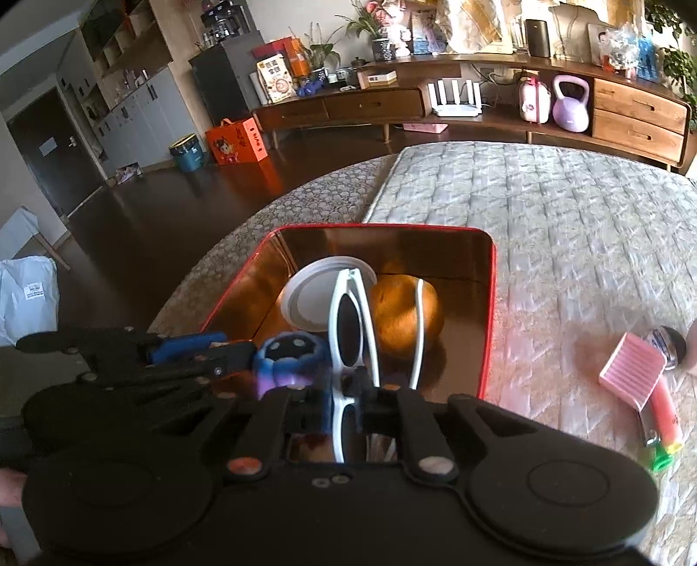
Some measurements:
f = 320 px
* **the orange depth (from camera) (cm):** 18.7
* **point (585, 419) → the sunglasses located at (349, 322) length (cm):** 16.9
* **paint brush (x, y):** No paint brush in view
